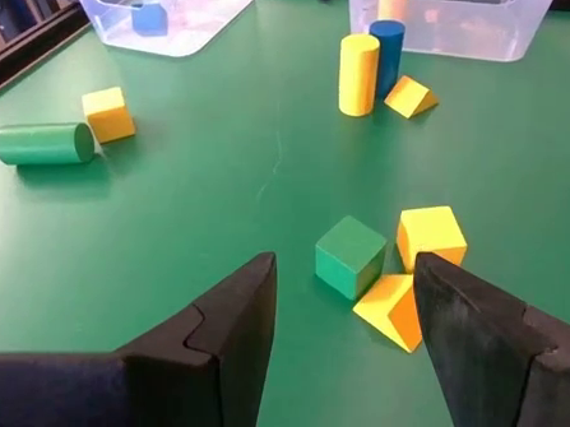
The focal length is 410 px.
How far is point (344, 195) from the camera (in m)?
0.298
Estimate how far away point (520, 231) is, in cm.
27.2
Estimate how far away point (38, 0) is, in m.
0.535
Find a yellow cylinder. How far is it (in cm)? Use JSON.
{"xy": [357, 73], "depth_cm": 32.8}
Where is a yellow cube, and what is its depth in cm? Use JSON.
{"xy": [430, 233], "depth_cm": 23.2}
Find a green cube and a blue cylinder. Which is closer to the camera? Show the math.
Green cube: pixel (350, 255), depth ≈ 22.4 cm
Blue cylinder: pixel (387, 45), depth ≈ 33.6 cm
Compare the depths: 22.4 < 33.6
Closer: green cube
